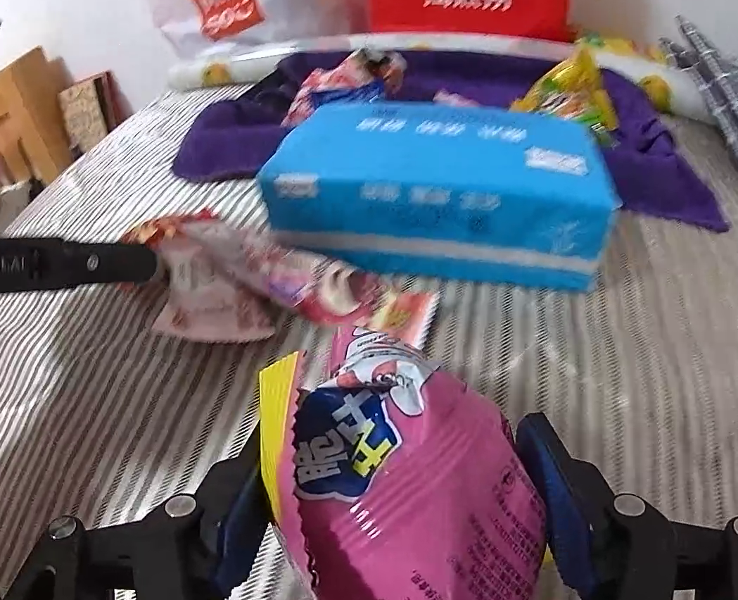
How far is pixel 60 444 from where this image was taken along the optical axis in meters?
0.158

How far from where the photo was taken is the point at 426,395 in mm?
89

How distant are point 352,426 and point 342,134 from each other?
14.8 cm

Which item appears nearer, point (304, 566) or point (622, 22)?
point (304, 566)

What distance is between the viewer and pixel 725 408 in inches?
5.31

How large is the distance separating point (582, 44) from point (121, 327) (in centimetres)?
51.0

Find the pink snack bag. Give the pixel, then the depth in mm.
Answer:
[411,495], 77 mm

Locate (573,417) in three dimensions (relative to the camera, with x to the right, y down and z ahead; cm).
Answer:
(7.7, 4.5, 14.7)

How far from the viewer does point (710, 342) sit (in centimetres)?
16.0

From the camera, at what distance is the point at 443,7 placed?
15.67 inches

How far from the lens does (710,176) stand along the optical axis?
0.266m

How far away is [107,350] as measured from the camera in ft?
0.637

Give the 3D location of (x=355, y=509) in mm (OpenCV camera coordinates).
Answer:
(-3, 41, 78)

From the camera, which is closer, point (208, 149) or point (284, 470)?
point (284, 470)

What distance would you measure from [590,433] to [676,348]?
2.63 inches

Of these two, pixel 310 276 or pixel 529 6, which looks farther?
pixel 529 6

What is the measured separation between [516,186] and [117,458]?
7.88 inches

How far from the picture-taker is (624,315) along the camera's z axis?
0.588 feet
